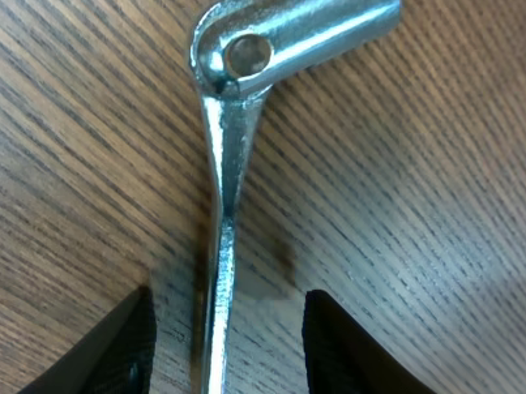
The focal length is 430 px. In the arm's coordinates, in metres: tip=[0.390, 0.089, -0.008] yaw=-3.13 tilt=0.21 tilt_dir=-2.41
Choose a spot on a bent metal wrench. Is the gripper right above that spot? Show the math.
Bent metal wrench: pixel (265, 35)
Spot straight below the gripper: (227, 307)
Offset right in the image ≈ 0.006 m
Offset up in the image ≈ 0.060 m
Image right, in the arm's axes = (cos(yaw), sin(yaw)) = (cos(-3.13), sin(-3.13)) = (-1.000, -0.012)
Image up, in the arm's axes = (-sin(yaw), cos(yaw)) = (0.012, -1.000)
Move = offset right · image right + offset up · image up = 0.006 · (-1.000, -0.012) + 0.060 · (0.012, -1.000) = (-0.005, -0.060) m
Goal = tip + move = (0.390, 0.089) + (-0.005, -0.060) = (0.385, 0.029) m
Length of the move = √((-0.005)² + (-0.060)²) = 0.060 m
Lined up (within 0.02 m)? 0.060 ≥ 0.02, so no
